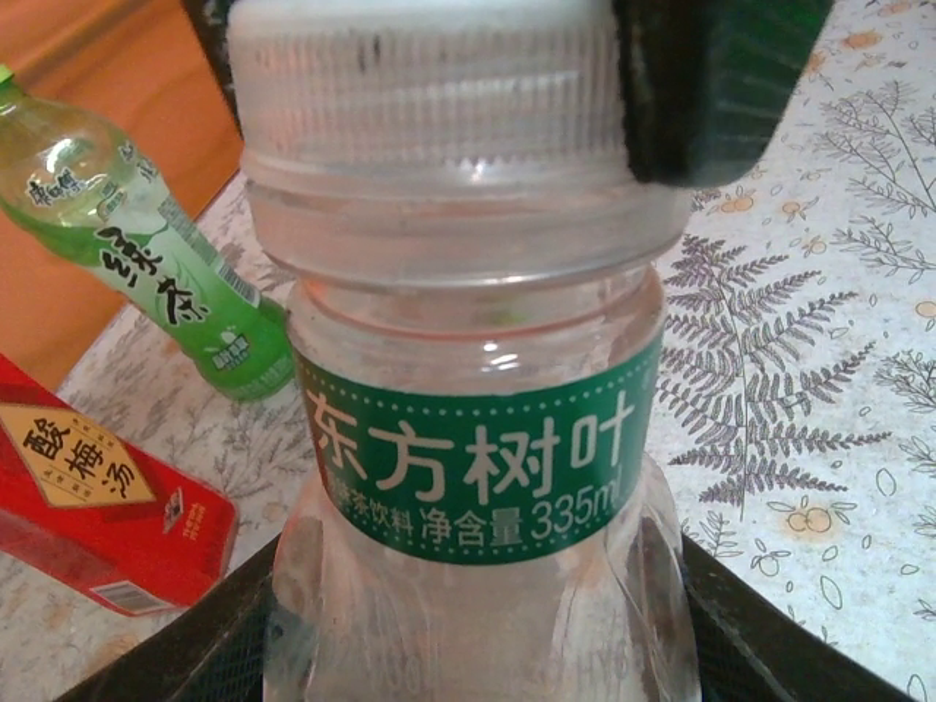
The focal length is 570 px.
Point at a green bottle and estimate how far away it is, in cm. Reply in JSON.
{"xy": [79, 186], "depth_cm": 25.9}
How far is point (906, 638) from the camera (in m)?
0.169
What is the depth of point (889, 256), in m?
0.253
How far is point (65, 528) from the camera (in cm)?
22.4
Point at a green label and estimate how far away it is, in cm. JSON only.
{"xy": [476, 478], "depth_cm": 6.2}
